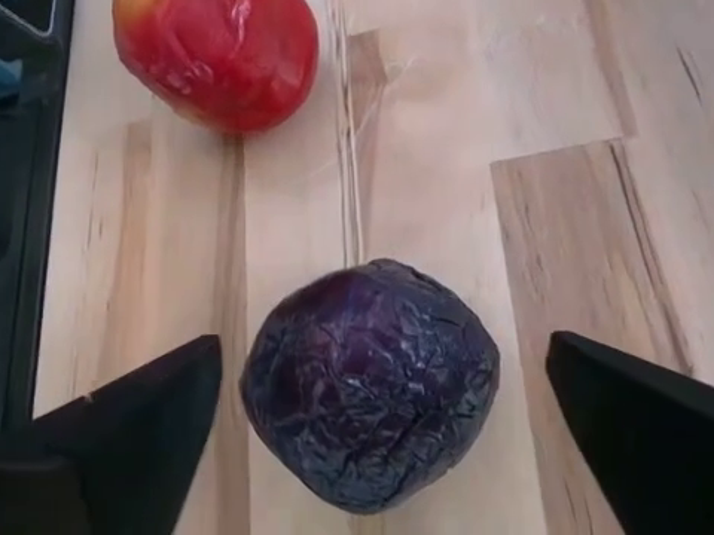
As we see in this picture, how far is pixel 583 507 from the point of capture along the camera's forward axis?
0.131 m

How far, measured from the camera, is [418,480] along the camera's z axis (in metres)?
0.102

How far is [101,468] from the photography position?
0.203ft

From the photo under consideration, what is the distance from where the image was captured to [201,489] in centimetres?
16.5

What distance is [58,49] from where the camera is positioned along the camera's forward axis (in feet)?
0.741

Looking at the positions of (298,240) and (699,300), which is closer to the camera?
(699,300)

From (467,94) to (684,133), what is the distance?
67 mm

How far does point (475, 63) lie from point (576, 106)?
38 millimetres

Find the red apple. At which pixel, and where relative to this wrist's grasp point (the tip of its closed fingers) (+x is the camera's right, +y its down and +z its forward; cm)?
(217, 55), offset (-5.0, -8.1, 3.1)

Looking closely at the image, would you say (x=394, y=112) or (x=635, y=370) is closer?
(x=635, y=370)

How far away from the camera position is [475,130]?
0.164 m

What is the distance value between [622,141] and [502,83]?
0.043 m

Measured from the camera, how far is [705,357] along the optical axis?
0.130m

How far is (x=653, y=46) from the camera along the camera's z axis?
15.3 centimetres

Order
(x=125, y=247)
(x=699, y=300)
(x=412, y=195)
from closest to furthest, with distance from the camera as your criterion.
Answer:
(x=699, y=300) → (x=412, y=195) → (x=125, y=247)

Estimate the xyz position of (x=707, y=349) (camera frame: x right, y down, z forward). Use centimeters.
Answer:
(9.5, 2.2, 13.1)

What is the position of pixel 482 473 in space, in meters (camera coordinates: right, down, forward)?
(0.037, 0.060, 0.140)

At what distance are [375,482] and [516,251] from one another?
0.085 m

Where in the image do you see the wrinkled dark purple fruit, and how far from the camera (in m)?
(369, 382), 0.097 m
